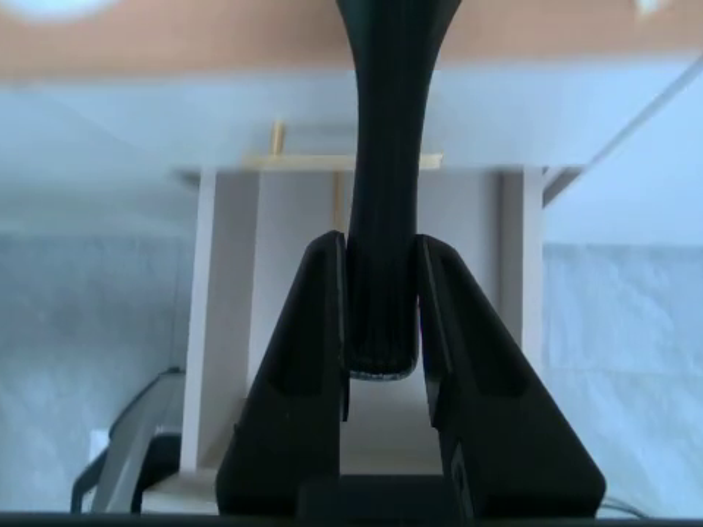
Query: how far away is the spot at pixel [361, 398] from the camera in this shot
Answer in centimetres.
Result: 60.6 cm.
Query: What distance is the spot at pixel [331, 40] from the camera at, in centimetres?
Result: 23.3 cm.
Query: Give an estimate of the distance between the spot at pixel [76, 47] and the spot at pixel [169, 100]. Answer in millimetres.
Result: 51 mm.
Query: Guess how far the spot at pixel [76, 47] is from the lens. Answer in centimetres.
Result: 25.0 cm.
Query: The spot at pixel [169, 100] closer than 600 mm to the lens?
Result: Yes.
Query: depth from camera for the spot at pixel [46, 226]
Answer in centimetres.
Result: 82.6 cm.
